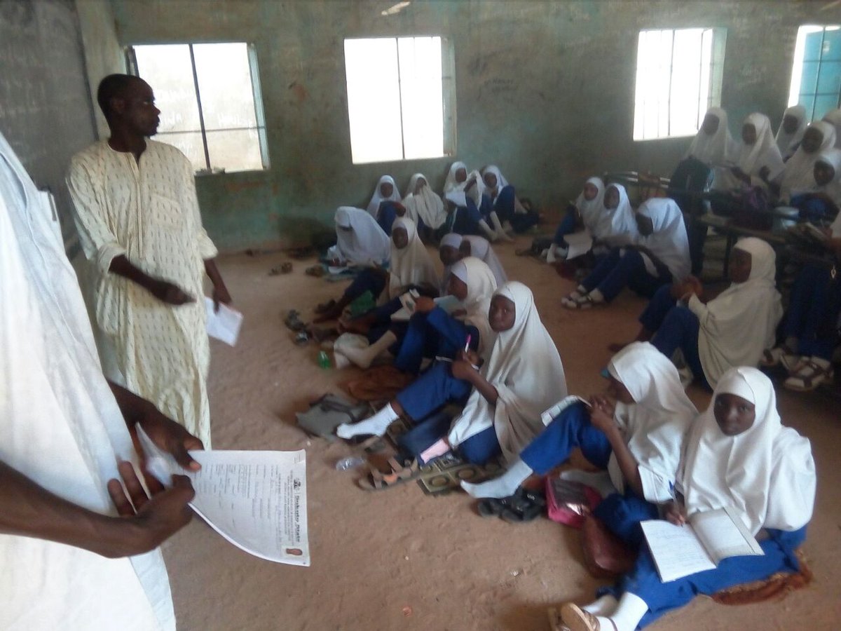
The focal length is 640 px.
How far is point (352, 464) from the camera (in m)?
3.092
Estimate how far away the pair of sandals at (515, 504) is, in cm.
268.2
